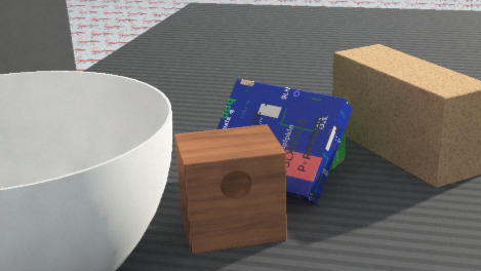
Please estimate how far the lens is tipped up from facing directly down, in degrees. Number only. 68
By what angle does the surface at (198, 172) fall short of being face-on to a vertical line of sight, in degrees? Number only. 90
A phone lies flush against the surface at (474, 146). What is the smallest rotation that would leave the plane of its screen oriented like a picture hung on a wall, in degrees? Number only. 0
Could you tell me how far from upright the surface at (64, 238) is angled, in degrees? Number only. 16
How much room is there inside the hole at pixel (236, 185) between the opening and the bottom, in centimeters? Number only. 1.1
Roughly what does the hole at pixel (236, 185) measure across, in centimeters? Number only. 2.0
